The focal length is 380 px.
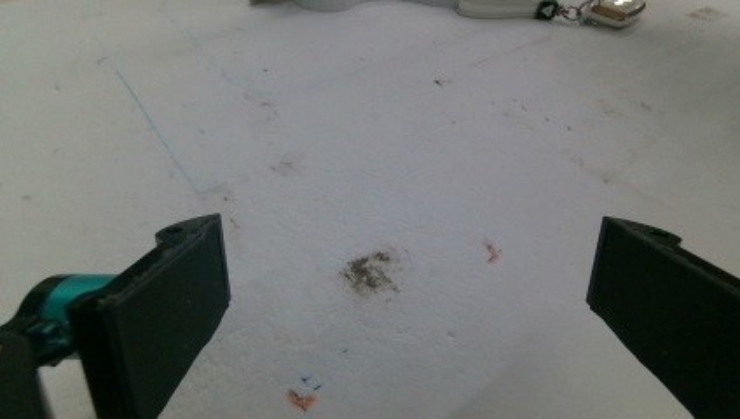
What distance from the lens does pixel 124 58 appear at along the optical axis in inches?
9.55

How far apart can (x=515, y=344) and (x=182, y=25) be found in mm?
303

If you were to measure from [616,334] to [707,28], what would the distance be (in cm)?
45.6

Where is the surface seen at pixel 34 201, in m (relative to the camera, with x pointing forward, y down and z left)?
(0.162, -0.003, 0.144)

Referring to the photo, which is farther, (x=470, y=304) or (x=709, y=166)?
(x=709, y=166)

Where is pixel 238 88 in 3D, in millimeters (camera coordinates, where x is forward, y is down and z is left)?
(232, -74, 80)

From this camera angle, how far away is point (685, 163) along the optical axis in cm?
22.4

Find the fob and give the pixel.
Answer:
[615,9]

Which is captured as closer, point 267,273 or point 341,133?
point 267,273

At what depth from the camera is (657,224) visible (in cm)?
18.8

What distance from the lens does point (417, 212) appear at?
17.9 cm

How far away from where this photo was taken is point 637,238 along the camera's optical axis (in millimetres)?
82

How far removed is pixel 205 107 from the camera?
0.711 ft

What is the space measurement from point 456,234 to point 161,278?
0.131 m

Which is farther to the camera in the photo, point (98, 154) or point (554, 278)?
point (98, 154)

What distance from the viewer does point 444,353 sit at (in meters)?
0.135

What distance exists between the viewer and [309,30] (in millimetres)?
291

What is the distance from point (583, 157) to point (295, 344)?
18.9 centimetres
